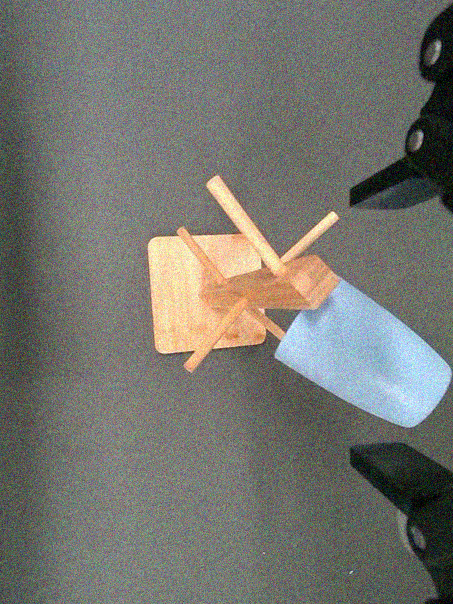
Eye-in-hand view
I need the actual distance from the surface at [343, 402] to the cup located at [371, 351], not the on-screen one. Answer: 40 cm
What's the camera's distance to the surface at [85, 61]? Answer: 55 cm
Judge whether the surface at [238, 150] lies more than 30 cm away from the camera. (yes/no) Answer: yes
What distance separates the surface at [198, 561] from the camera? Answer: 57 cm
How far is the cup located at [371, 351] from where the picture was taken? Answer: 26 cm
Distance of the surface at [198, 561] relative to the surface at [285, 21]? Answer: 82 cm
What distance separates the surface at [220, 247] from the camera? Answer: 58 cm
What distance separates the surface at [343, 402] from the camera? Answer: 63 cm
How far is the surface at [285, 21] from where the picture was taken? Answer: 62 cm
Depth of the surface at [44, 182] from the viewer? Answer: 54 cm
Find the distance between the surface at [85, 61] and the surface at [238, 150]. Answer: 24 cm
